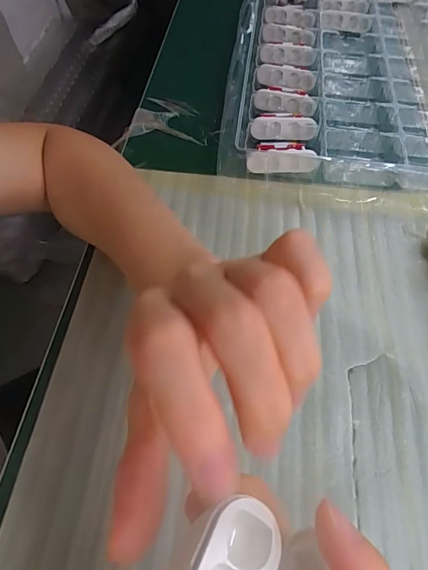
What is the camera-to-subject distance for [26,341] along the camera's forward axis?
1.272m

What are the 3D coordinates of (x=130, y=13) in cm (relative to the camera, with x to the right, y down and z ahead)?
(-28.5, -93.5, 130.7)

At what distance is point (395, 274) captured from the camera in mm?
307

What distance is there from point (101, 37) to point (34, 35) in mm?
333

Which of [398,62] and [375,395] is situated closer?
[375,395]

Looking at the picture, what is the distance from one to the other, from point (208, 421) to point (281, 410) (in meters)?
0.019

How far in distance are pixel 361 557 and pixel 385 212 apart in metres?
0.284

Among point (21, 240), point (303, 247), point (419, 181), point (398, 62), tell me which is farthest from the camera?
point (21, 240)

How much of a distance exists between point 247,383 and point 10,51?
1241 millimetres

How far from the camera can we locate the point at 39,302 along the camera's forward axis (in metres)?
1.238

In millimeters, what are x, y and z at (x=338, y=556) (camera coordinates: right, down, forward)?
(31, 66, 104)

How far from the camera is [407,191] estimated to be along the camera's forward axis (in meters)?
0.341

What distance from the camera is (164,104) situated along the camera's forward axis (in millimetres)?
401

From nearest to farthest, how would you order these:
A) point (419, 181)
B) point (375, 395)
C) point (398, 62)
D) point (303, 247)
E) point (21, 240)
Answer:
point (303, 247)
point (375, 395)
point (419, 181)
point (398, 62)
point (21, 240)

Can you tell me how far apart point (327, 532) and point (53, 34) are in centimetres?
139.5

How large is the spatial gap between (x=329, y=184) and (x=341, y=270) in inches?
3.56

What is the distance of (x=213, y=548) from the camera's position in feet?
0.376

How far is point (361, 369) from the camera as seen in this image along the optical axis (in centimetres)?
26.7

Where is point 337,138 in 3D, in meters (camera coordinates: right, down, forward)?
(0.118, -0.140, 0.358)

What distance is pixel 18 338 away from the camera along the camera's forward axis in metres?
1.266

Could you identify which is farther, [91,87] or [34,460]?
[91,87]

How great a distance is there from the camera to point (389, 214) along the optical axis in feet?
1.081
